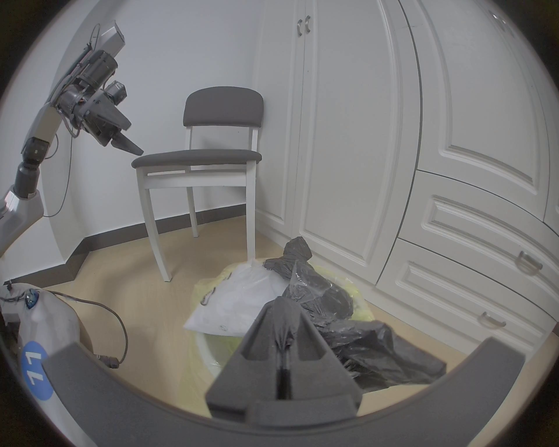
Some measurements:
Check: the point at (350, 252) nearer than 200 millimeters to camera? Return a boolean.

false

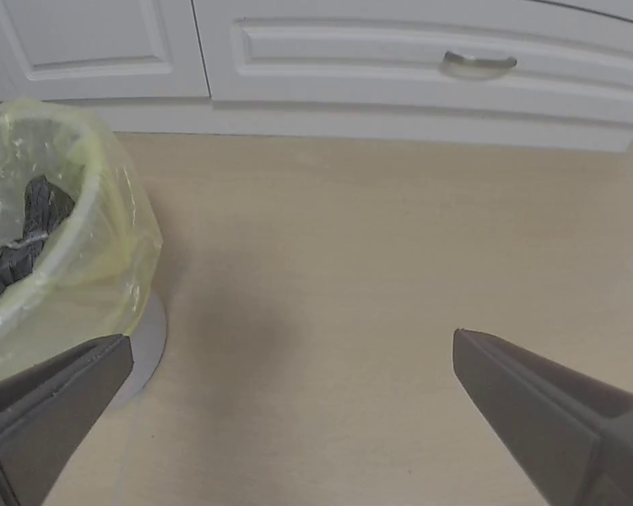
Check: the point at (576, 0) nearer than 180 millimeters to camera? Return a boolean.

false

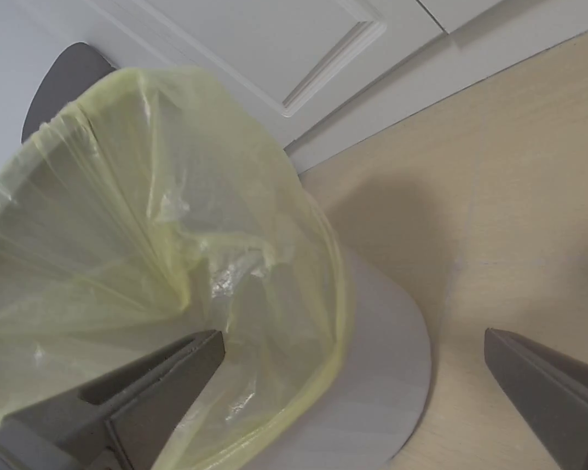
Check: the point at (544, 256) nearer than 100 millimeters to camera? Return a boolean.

false

